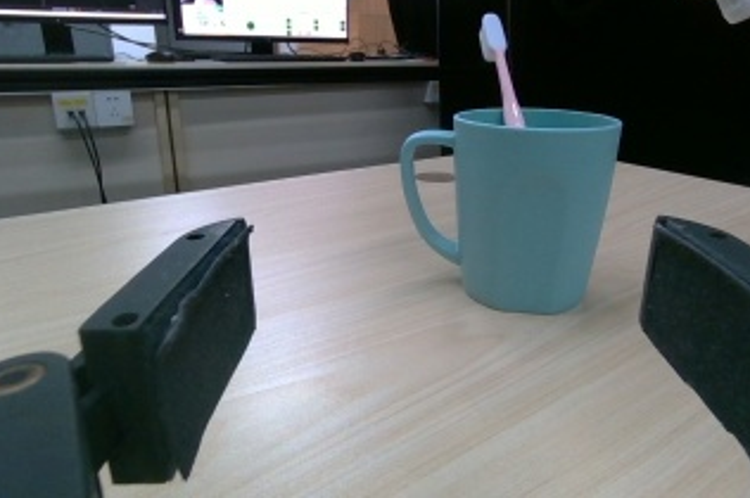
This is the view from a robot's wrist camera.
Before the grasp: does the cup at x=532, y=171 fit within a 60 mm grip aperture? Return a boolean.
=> False
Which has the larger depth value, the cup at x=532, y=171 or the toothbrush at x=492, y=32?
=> toothbrush
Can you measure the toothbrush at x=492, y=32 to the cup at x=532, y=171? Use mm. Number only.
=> 128
